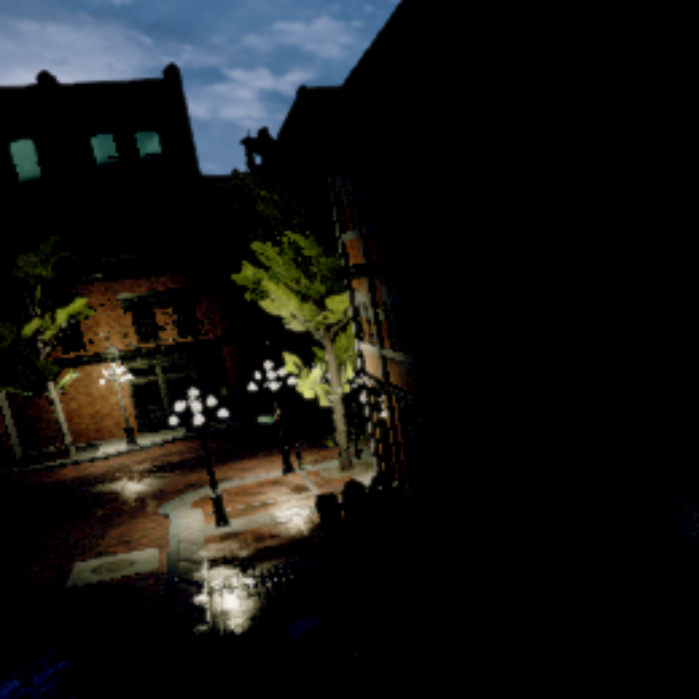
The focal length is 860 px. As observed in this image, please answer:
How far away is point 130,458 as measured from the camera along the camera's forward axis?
37.8 meters

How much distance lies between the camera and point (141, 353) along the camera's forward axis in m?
42.4

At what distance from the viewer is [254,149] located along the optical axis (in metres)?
27.7

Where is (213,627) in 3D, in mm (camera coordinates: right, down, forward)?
(-2544, 5339, 16162)

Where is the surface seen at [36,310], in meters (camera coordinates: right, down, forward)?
(-12.12, -0.95, 38.03)

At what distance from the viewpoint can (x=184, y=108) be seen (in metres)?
42.5

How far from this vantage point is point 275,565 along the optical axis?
19.3 metres

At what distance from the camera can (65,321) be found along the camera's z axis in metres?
39.8

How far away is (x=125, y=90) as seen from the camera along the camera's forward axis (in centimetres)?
4197

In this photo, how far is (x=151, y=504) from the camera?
28432 millimetres

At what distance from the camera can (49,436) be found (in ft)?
138

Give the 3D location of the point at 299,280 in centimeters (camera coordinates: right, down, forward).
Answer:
(-127, -166, 2627)
